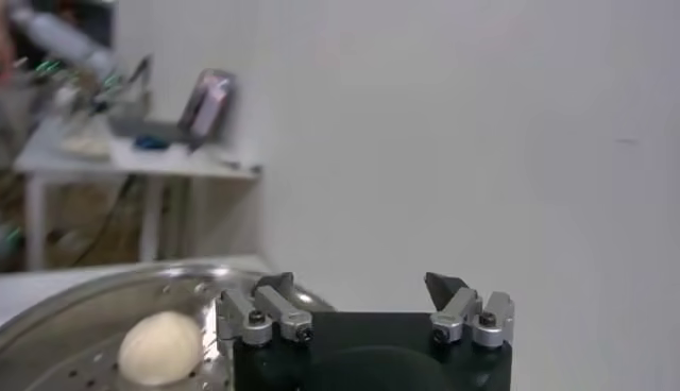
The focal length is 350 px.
How far does the point at (614,63) lie from the point of view of this shot (m)?

That's 0.346 meters.

For the point at (445,250) and the point at (581,208), how much farther from the camera is the first (m)?

Looks like 0.132 meters.

Compute the depth of the tray near (64,319) in camera coordinates. (in m)

That's 0.321 meters.

closest to cam between the point at (544,341) and the point at (663,140)?

Should be the point at (663,140).

Any idea how far the point at (642,237) is from the tray near (64,319) (m)?

Roughly 0.546 meters in a straight line.

